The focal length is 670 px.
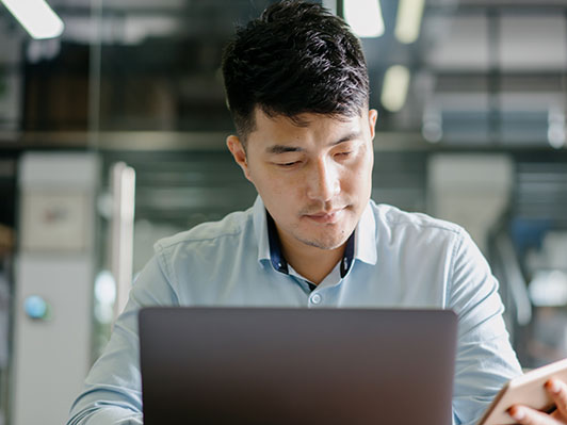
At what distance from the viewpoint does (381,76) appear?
2969 millimetres

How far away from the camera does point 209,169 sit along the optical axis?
3.12 meters

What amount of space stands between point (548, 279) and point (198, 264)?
7.17 feet

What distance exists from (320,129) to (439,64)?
2.18m

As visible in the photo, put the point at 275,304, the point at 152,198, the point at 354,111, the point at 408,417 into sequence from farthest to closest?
1. the point at 152,198
2. the point at 275,304
3. the point at 354,111
4. the point at 408,417

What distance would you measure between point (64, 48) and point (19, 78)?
1.08 feet

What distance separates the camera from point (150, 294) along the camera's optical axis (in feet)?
4.55

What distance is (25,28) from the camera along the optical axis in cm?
318

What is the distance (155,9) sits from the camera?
132 inches

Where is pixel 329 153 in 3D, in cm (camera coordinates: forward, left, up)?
(120, -8, 11)

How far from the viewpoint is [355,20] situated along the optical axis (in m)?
2.14

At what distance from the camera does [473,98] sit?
318cm

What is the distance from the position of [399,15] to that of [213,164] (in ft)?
3.51

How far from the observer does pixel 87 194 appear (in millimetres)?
3303

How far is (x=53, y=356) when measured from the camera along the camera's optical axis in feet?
10.6

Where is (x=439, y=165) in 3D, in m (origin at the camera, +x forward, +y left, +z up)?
(3.10, -0.73, 0.22)

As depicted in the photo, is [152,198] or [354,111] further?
[152,198]

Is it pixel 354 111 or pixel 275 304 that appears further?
pixel 275 304

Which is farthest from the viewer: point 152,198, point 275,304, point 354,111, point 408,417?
point 152,198

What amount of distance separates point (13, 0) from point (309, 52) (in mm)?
2010

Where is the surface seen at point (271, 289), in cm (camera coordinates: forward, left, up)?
(142, 3, -16)

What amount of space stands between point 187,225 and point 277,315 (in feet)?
6.77

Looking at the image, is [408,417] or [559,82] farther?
[559,82]
